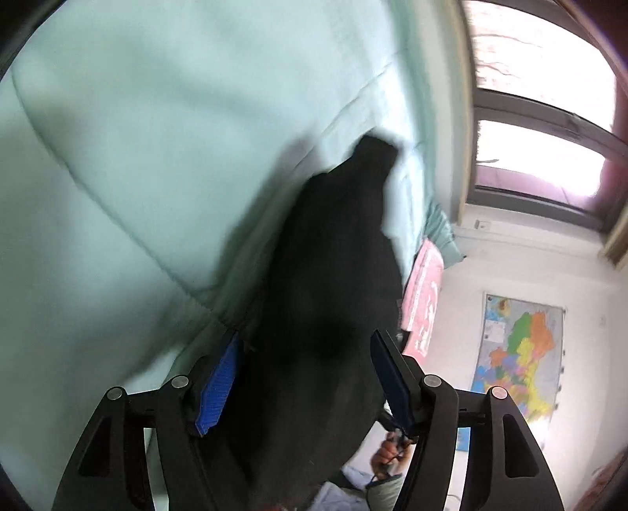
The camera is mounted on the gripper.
[request] Find the distance between the spot at column 184, row 77 and the camera.
[reply] 0.077 meters
[request] Need to know if the spot at column 424, row 128 is further from the camera than the spot at column 439, row 258. Write 1 for yes and 0 for no.
[reply] 0
[request] I wonder if the spot at column 183, row 88 is further away from the camera than the spot at column 450, row 166. Write 1 for yes and 0 for no.
[reply] 0
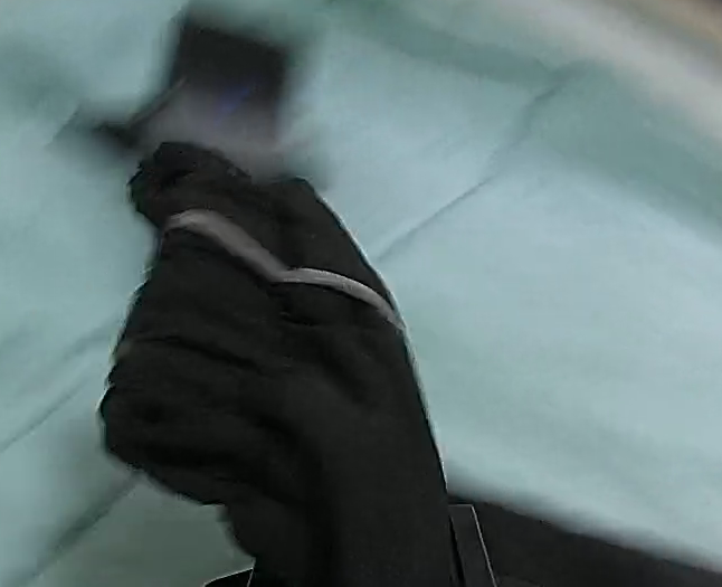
[request] Find the distance between the spot at column 395, row 217 and the camera.
[reply] 0.449 meters
[request] Need to know if the spot at column 628, row 2 is further from the camera than the spot at column 550, row 466. Write 1 for yes and 0 for no.
[reply] 1
[request] I wonder if the spot at column 6, row 226 is further away from the camera than the spot at column 79, row 104. Write 1 for yes and 0 for no.
[reply] 0
